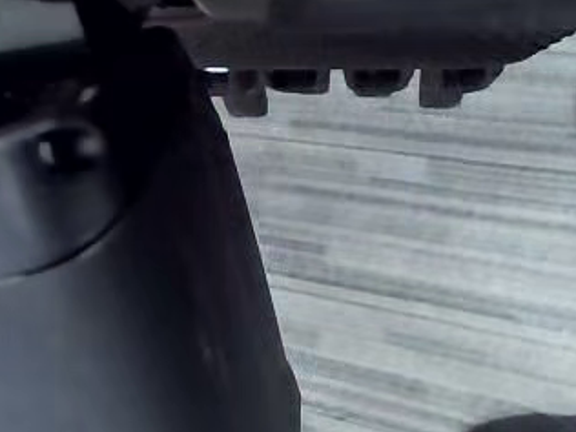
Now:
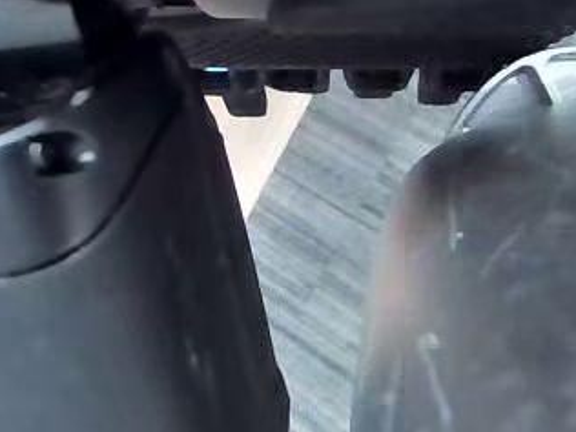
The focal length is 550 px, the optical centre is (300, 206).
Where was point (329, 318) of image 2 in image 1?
hidden
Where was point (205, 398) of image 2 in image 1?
on the gripper
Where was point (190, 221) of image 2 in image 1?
on the gripper
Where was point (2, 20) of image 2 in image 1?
moved
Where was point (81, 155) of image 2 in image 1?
moved
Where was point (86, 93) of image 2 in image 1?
on the gripper
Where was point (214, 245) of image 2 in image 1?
on the gripper
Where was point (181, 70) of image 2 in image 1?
on the gripper
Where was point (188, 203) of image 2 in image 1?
on the gripper
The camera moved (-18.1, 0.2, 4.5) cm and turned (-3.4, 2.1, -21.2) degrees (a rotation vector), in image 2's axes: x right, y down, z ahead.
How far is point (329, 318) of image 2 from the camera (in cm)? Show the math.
Match in image 1: hidden, so can't triangulate
Estimated depth ≈ 63.8 cm
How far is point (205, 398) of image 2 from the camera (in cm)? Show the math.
Match in image 1: it moves with the camera, so can't triangulate
Estimated depth ≈ 6.1 cm
